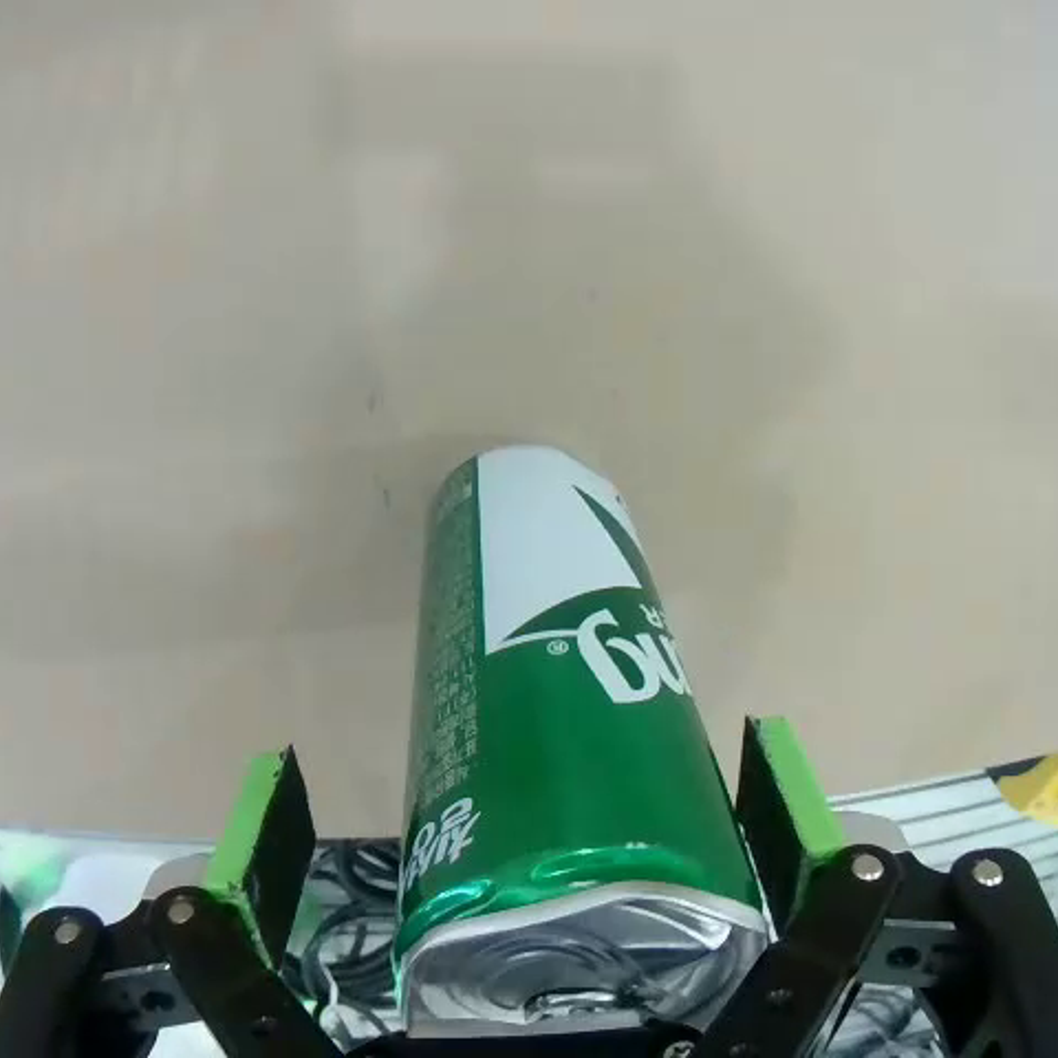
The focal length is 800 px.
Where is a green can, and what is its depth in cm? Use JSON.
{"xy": [576, 887], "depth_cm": 8.8}
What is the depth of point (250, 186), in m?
0.171
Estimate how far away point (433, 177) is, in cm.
17.1
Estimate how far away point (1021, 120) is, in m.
0.158
